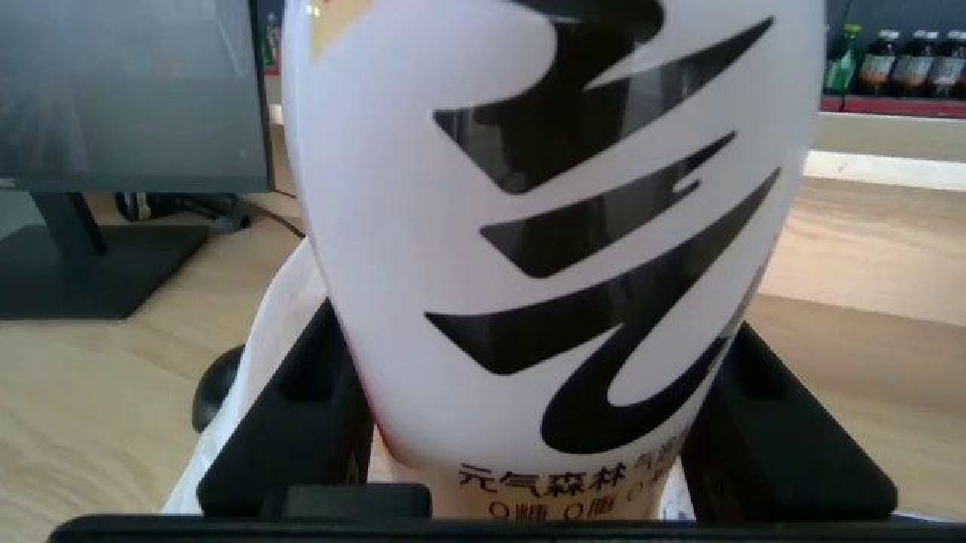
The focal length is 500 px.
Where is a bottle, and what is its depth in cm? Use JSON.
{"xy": [541, 239], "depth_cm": 5.4}
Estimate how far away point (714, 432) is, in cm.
8.0
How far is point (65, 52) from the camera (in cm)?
41.1
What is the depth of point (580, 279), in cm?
5.7
